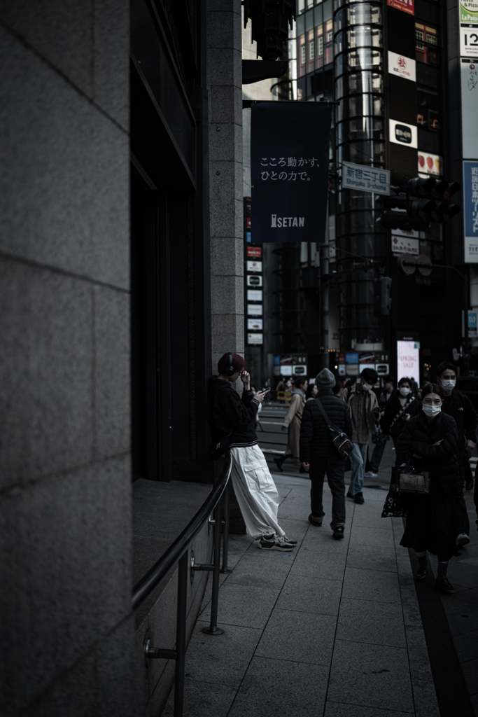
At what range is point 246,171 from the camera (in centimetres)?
4794

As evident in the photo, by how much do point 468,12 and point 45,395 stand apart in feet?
176

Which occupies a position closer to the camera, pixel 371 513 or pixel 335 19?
pixel 371 513

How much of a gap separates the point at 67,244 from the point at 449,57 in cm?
5505

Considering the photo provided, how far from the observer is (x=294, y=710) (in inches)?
140

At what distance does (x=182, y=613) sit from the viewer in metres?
3.21

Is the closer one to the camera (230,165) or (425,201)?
(230,165)

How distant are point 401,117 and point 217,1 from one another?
4242cm

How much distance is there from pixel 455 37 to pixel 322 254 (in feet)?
136

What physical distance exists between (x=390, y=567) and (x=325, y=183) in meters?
5.14

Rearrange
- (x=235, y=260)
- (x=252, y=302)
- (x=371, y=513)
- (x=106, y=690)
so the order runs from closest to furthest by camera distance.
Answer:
(x=106, y=690) → (x=235, y=260) → (x=371, y=513) → (x=252, y=302)

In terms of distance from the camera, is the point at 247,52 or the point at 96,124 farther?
the point at 247,52

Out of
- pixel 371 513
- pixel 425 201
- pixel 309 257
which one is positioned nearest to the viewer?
pixel 371 513

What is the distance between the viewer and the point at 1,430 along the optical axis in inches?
55.7

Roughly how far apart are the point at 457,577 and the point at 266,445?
1123 centimetres

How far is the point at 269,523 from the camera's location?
6590mm

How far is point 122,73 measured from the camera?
2115mm

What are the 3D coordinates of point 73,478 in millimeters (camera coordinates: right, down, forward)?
(-460, 333, 1735)

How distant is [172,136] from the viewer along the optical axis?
18.1 feet

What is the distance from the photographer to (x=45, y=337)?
159cm

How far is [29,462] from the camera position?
1.51 meters

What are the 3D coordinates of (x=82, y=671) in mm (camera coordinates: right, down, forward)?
(-440, 881, 1766)

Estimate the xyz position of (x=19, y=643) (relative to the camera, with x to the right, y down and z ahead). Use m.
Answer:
(-0.52, 0.67, 1.47)
